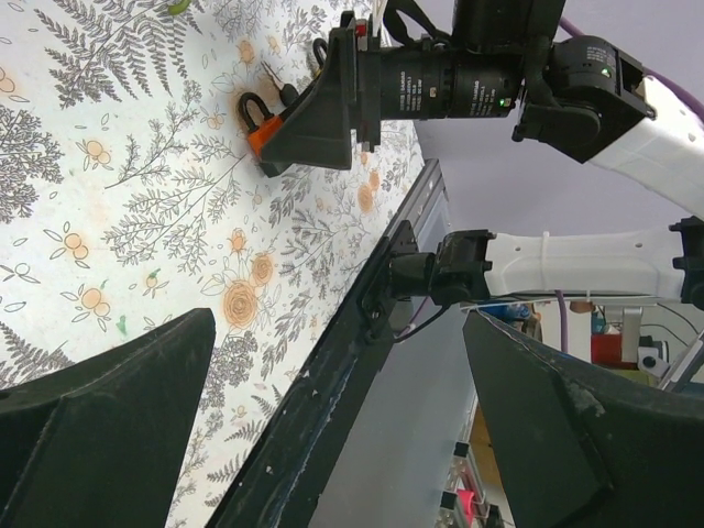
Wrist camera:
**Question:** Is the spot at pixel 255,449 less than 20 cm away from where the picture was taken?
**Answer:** No

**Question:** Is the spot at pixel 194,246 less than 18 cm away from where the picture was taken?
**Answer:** No

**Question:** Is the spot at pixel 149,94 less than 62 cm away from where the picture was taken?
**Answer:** Yes

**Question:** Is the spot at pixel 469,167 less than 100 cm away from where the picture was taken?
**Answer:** Yes

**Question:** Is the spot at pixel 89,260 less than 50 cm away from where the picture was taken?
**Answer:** Yes

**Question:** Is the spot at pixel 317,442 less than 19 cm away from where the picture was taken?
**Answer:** No

